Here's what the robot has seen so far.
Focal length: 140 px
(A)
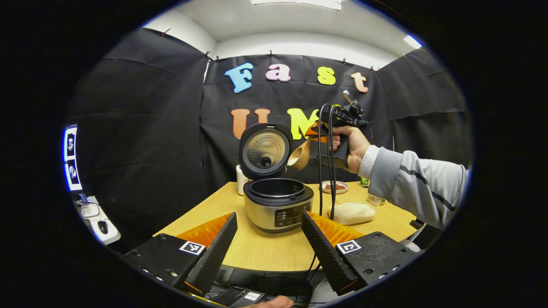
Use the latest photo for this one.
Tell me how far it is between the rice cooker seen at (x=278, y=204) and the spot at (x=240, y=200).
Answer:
Just about 36.7 centimetres.
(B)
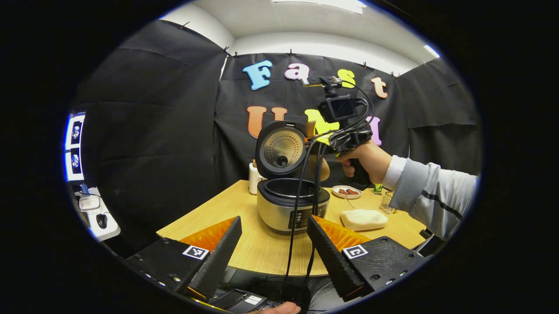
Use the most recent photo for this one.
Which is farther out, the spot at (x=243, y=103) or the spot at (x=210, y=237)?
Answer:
I'd go with the spot at (x=243, y=103).
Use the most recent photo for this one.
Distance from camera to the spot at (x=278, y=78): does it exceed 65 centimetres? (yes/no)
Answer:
Yes
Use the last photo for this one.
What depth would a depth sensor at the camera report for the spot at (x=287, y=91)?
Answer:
The camera is 107.3 centimetres from the spot at (x=287, y=91).
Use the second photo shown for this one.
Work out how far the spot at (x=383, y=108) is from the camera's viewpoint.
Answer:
About 90.2 centimetres from the camera.
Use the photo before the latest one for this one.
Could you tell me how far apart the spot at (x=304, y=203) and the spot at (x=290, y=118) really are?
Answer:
That's roughly 86.8 centimetres.
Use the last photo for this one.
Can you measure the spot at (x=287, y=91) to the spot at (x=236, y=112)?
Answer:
About 48.2 centimetres.
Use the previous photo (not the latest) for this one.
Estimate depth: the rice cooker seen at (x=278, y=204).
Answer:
Its depth is about 36.7 centimetres.
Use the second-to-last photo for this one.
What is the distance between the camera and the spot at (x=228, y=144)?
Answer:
I'd say 108.2 centimetres.
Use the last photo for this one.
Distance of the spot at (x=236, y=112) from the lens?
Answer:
108.3 centimetres, roughly.
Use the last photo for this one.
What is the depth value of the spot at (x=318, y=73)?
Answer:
102.8 centimetres from the camera.
